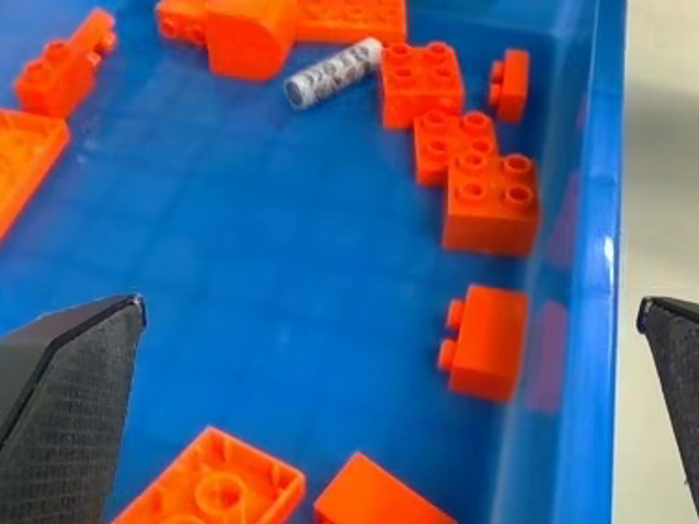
<question>What distance is the spot at (x=404, y=162) from the camera at?</question>
<answer>27.9 cm</answer>
<question>ok so the spot at (x=95, y=426) and the spot at (x=125, y=75), which one is further away from the camera in this shot</question>
<answer>the spot at (x=125, y=75)</answer>
<question>is the spot at (x=508, y=75) behind the spot at (x=231, y=424) depth-wise</question>
<answer>yes</answer>
<question>What's the camera depth reading for the spot at (x=601, y=322)?</question>
<answer>15.9 cm</answer>
<question>Tell me how far into the scene the spot at (x=43, y=357) sits, measured from the camera.</question>
<answer>7.5 cm</answer>
<question>What distance is there between the spot at (x=231, y=424) and the spot at (x=95, y=426)?</question>
<answer>12.7 cm</answer>
